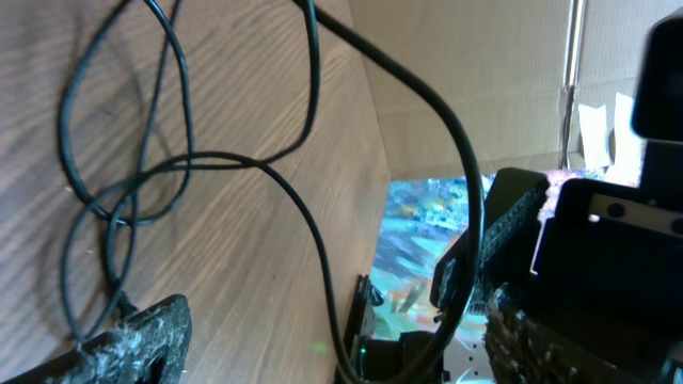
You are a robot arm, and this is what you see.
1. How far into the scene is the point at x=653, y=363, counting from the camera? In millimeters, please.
About 126 millimetres.
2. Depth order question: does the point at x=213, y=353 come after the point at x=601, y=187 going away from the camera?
Yes.
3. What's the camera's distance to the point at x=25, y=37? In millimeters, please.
About 188 millimetres.
